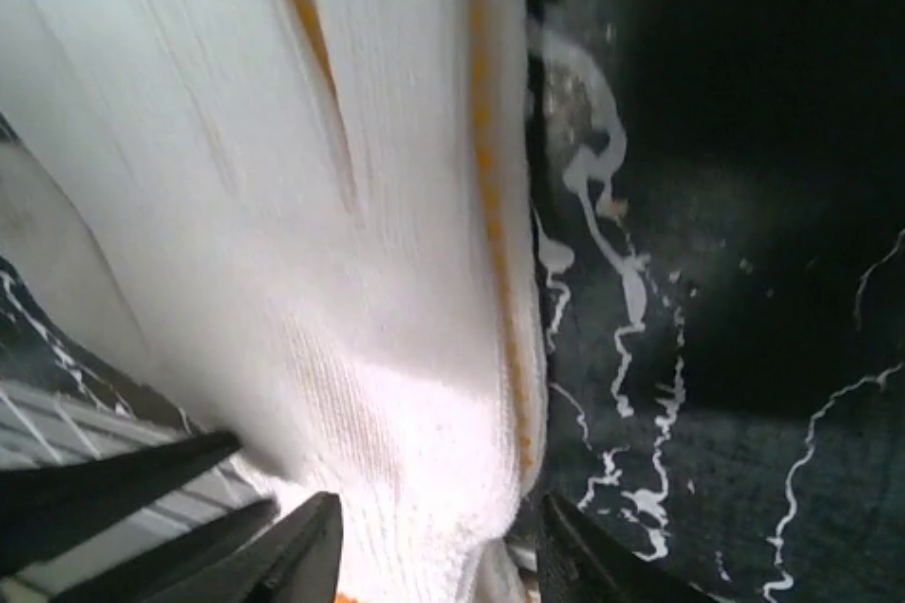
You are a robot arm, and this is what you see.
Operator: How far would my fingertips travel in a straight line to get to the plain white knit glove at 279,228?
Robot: 6.2 cm
